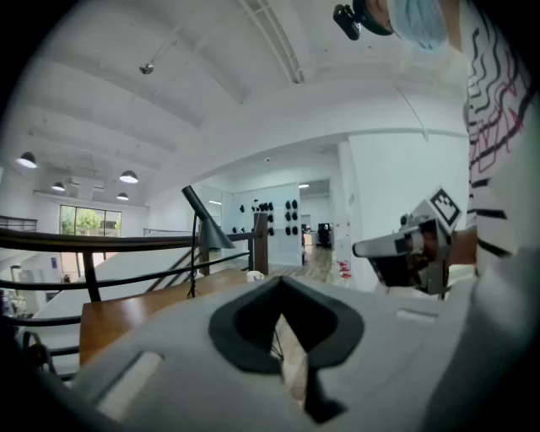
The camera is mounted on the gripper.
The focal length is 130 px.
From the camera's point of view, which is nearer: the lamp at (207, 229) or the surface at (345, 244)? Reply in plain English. Of the two, the lamp at (207, 229) and the surface at (345, 244), the one nearest the camera is the lamp at (207, 229).
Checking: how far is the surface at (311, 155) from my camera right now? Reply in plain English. In this image, the depth of the surface at (311, 155) is roughly 3.58 m.
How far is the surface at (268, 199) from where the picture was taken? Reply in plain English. The camera is separated from the surface at (268, 199) by 4.06 m.
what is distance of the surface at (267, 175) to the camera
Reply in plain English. In this image, the depth of the surface at (267, 175) is roughly 4.13 m.
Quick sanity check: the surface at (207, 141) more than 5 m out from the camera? No.
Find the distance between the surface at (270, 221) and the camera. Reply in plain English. Relative to the camera, the surface at (270, 221) sits at a depth of 3.97 m.
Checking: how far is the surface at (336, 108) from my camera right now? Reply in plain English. The camera is separated from the surface at (336, 108) by 1.36 m.
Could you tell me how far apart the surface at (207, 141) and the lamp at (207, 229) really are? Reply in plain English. The lamp at (207, 229) lies at a distance from the surface at (207, 141) of about 2.95 m.
